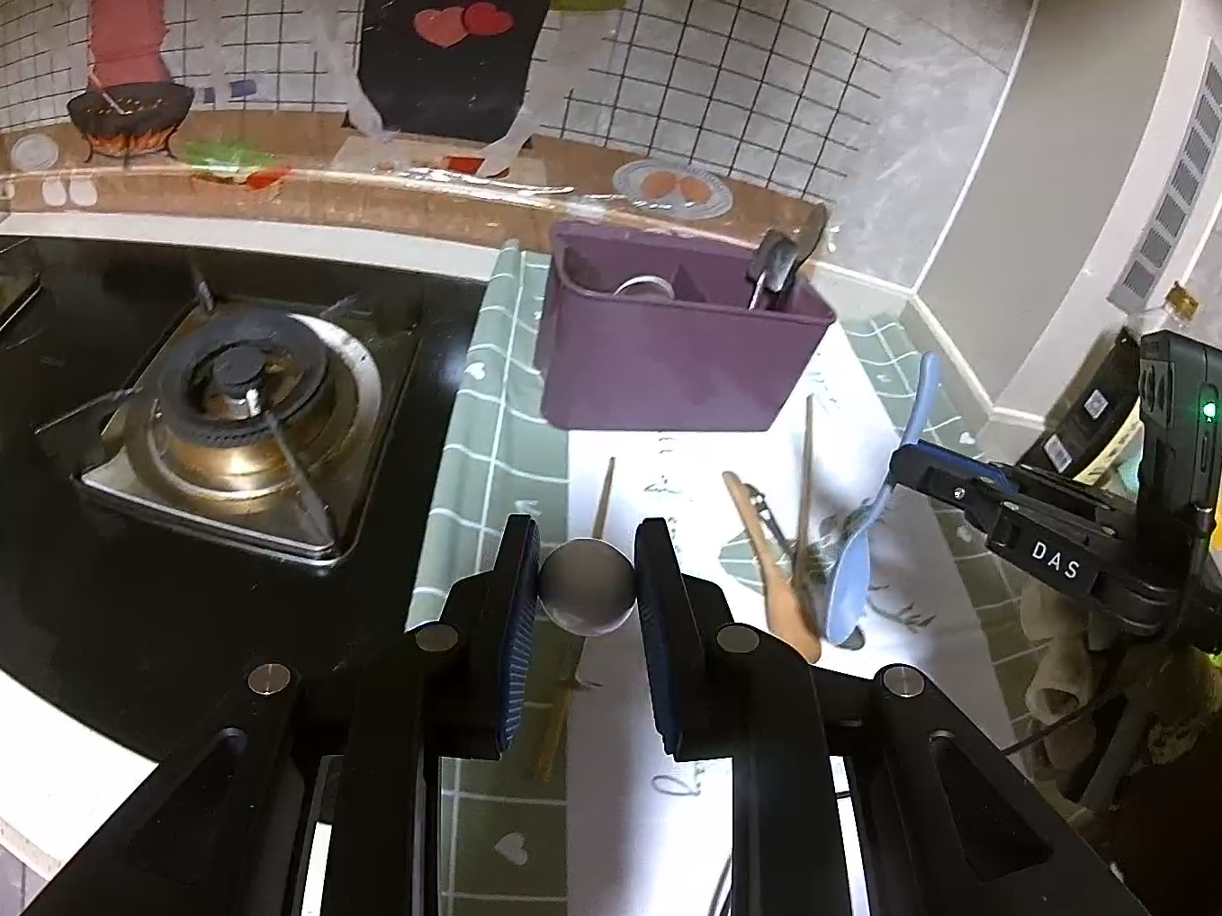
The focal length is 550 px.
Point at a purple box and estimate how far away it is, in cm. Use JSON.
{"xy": [671, 345], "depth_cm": 33.0}
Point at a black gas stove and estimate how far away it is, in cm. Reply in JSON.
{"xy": [239, 399], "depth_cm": 28.3}
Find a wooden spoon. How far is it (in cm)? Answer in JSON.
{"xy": [771, 561], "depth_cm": 31.4}
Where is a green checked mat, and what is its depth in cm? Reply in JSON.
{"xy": [483, 408], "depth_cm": 34.8}
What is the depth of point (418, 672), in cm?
6.5
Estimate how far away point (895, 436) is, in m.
0.440
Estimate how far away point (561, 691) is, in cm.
23.6
